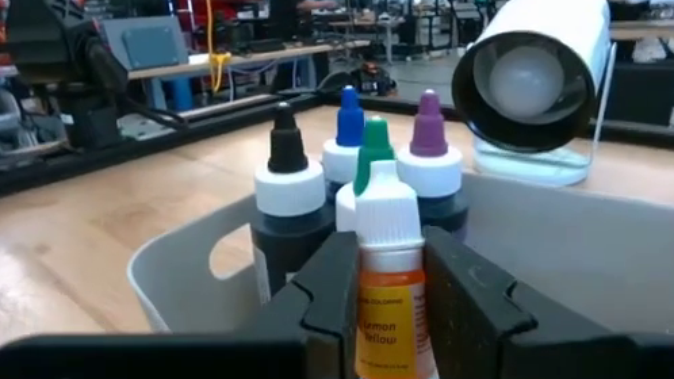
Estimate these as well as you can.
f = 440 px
1. Nearer to camera: the small food coloring bottle seen at 341,146, or the white cap seen at 387,206?
[a] the small food coloring bottle
[b] the white cap
b
2. Tell me the width of the white cap seen at 387,206 in the real world.
1.4 centimetres
3. Report the point-to-point distance between the small food coloring bottle seen at 341,146 and the white cap seen at 387,206.
[a] 9.9 centimetres
[b] 15.5 centimetres
[c] 37.9 centimetres
[d] 24.2 centimetres
a
